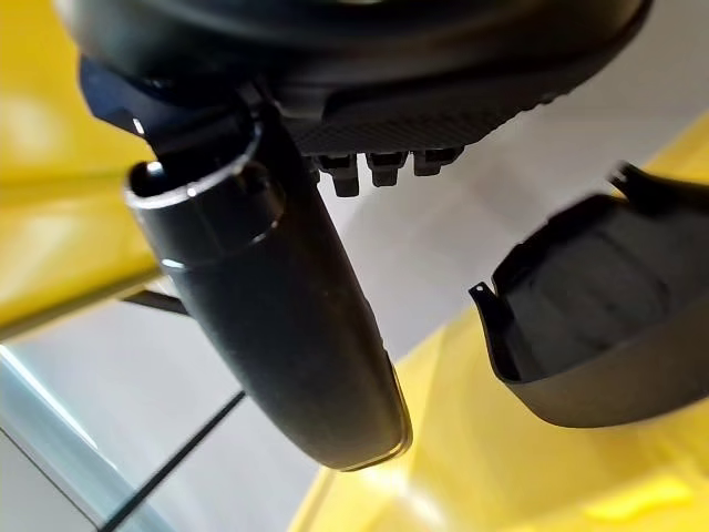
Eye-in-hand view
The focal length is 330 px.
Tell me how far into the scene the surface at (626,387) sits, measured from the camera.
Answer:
13.7 cm
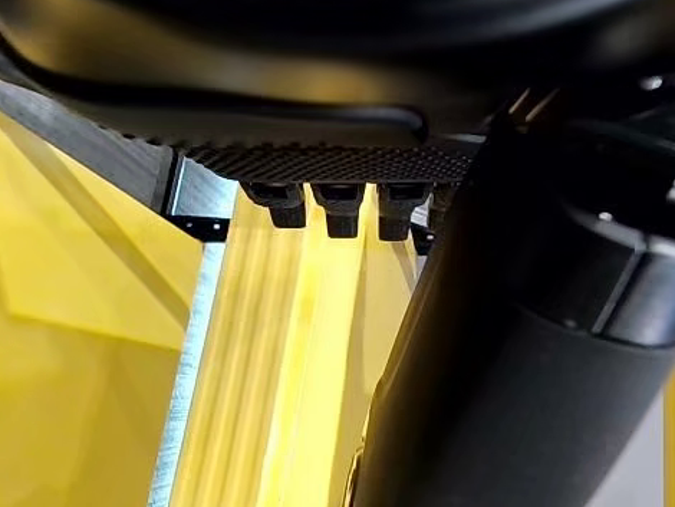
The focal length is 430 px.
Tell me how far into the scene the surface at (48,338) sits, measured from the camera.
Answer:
50.0 cm
